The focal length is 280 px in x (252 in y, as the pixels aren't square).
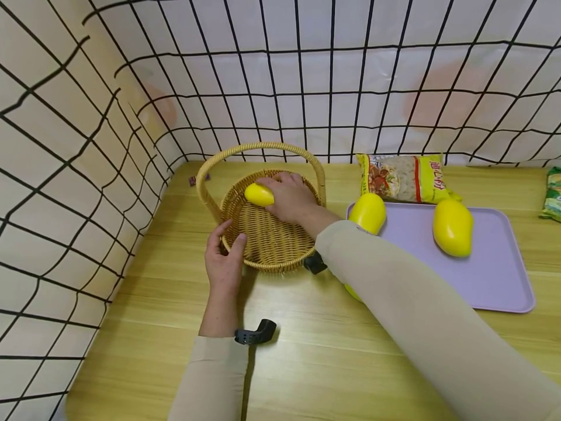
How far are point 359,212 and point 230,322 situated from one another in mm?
311

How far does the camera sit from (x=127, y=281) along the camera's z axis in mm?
555

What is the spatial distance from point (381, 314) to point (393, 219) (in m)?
0.298

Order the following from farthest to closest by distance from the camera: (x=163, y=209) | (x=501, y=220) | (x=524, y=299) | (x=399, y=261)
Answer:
(x=163, y=209) > (x=501, y=220) > (x=524, y=299) > (x=399, y=261)

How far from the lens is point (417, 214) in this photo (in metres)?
0.551

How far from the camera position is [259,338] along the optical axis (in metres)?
0.437

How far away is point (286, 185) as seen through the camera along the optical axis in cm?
51.7

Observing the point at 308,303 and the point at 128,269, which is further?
the point at 128,269

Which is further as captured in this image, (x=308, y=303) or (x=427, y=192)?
(x=427, y=192)

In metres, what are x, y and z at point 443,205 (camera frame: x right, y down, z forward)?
(0.305, -0.010, 0.519)

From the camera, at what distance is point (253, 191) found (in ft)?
1.897

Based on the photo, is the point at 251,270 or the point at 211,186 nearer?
the point at 251,270

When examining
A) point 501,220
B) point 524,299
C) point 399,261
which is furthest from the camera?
point 501,220

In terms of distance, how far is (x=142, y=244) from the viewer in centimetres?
59.9

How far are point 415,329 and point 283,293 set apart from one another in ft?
0.901

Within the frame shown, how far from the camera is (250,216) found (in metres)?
0.608

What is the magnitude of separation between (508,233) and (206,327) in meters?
0.555

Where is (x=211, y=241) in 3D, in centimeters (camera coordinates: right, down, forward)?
(-12.0, 6.1, 49.5)

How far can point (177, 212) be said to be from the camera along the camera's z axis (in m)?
0.646

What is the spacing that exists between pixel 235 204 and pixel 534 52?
557 mm

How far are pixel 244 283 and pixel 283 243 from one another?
113 mm

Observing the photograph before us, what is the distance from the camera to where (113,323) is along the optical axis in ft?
1.648

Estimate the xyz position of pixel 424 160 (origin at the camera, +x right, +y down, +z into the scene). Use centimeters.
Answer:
(30.4, -11.6, 58.7)
